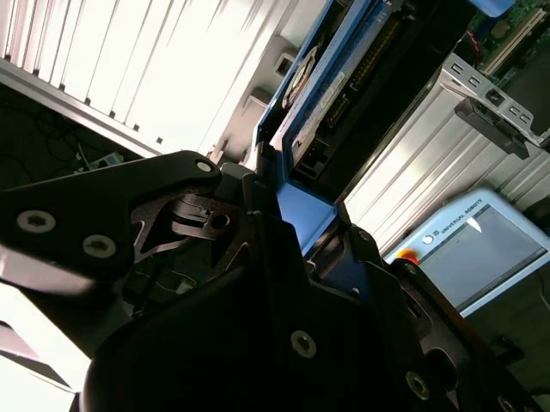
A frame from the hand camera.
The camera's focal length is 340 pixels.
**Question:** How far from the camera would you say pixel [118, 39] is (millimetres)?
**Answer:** about 472 millimetres

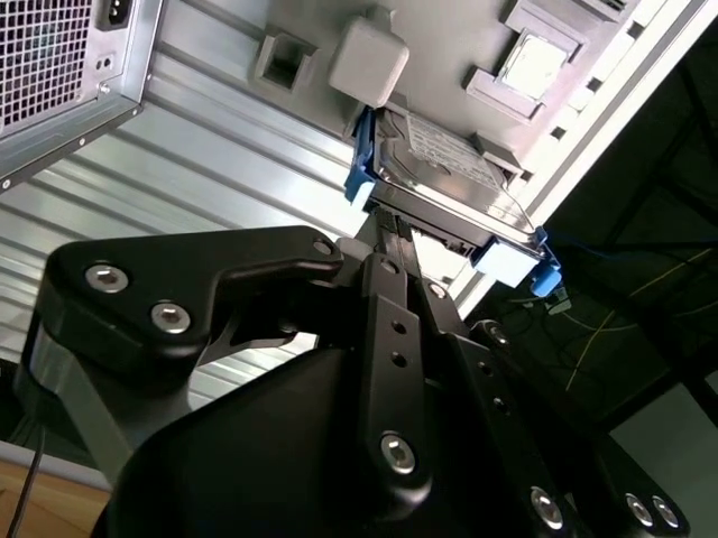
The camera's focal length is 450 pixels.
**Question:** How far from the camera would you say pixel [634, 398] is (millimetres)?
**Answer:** about 1668 millimetres

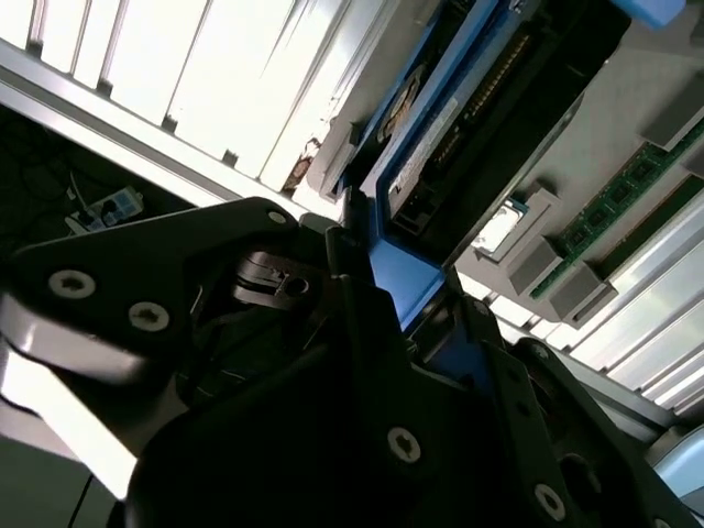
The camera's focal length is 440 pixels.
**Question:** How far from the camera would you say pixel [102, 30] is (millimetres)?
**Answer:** about 234 millimetres

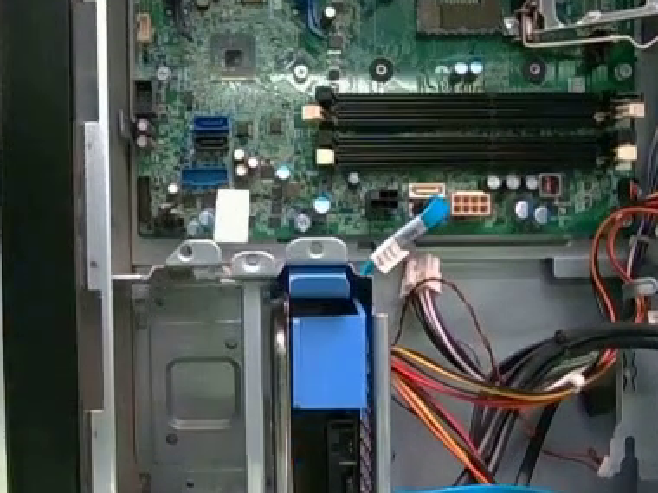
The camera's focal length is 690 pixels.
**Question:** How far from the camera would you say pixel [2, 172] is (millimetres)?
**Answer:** about 171 millimetres

